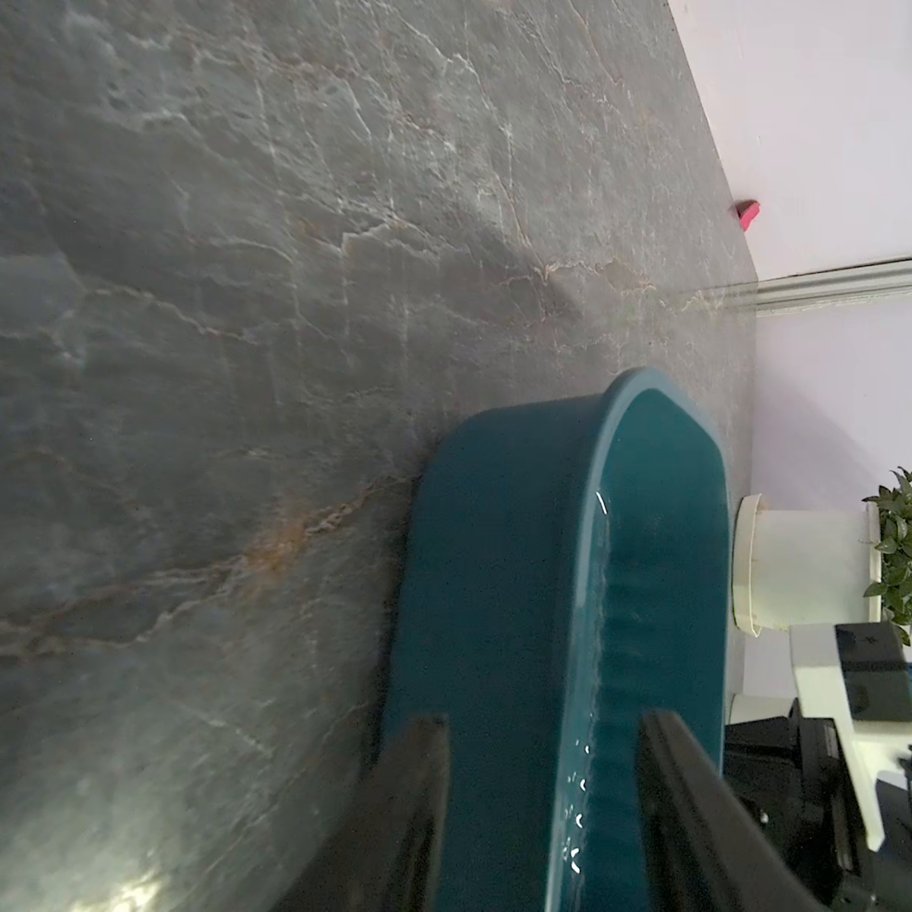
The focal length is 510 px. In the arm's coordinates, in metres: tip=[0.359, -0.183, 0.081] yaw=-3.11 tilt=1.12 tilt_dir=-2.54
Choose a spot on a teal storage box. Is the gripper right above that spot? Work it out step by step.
Teal storage box: pixel (565, 587)
Going straight down, the gripper lands at: (312, 675)
Gap right in the picture ≈ 0.019 m
Gap up in the picture ≈ 0.022 m
Picture right, in the arm's axes = (cos(yaw), sin(yaw)) = (cos(-3.11), sin(-3.11)) = (-1.000, -0.032)
Picture up, in the arm's axes = (-sin(yaw), cos(yaw)) = (0.032, -1.000)
Move = gap right × picture right + gap up × picture up = 0.019 × (-1.000, -0.032) + 0.022 × (0.032, -1.000) = (-0.018, -0.023) m
Target = tip + move = (0.359, -0.183) + (-0.018, -0.023) = (0.341, -0.206) m
Length of the move = √((-0.018)² + (-0.023)²) = 0.029 m
Lined up (within 0.02 m)? 0.029 ≥ 0.02, so no
